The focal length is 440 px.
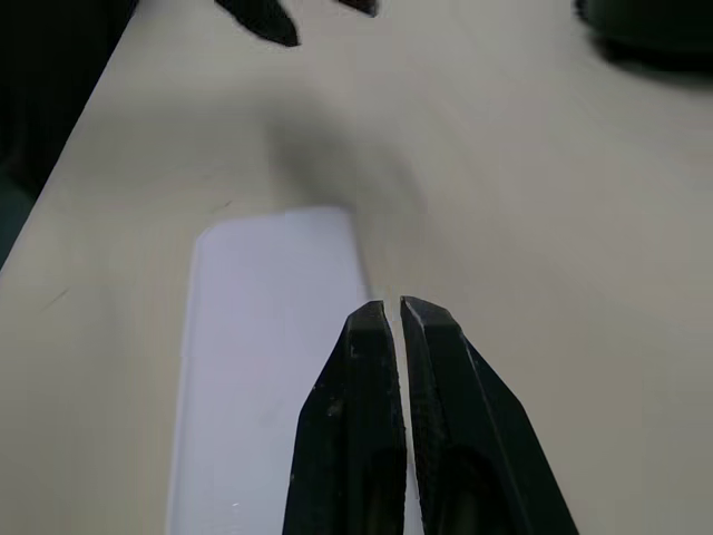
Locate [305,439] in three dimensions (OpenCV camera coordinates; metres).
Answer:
(-0.006, 0.024, 0.062)

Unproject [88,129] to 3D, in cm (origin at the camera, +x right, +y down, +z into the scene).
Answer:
(-23.7, -12.5, 39.1)

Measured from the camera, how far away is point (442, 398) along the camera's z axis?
0.07 meters

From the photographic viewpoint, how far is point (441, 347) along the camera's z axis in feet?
0.24

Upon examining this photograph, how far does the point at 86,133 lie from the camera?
387mm

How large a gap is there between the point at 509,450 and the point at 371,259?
19.7 centimetres

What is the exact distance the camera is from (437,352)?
0.235ft

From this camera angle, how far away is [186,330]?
0.768ft

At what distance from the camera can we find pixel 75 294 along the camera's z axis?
0.26 meters

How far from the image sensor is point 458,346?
0.239 feet

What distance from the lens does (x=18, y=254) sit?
11.25 inches

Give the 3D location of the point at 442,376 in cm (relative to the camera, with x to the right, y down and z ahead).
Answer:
(1.4, 1.7, 6.8)

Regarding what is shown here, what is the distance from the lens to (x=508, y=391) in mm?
68
